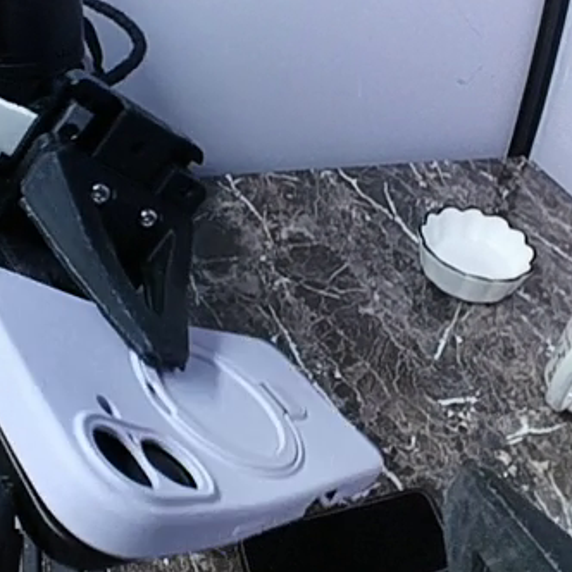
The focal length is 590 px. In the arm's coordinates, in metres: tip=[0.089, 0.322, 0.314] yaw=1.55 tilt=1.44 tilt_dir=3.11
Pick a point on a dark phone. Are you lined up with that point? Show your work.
Dark phone: pixel (343, 552)
Where the gripper would land if it went straight down: below the image
Offset right in the image ≈ 0.098 m
Offset up in the image ≈ 0.121 m
Image right, in the arm's axes = (cos(yaw), sin(yaw)) = (cos(1.55), sin(1.55)) = (0.021, 1.000)
Image up, in the arm's axes = (-sin(yaw), cos(yaw)) = (-1.000, 0.021)
Move = offset right × image right + offset up × image up = 0.098 × (0.021, 1.000) + 0.121 × (-1.000, 0.021) = (-0.119, 0.101) m
Target = tip + move = (0.089, 0.322) + (-0.119, 0.101) = (-0.030, 0.423) m
Length of the move = √((-0.119)² + 0.101²) = 0.156 m
Lined up (within 0.02 m)? 0.156 ≥ 0.02, so no
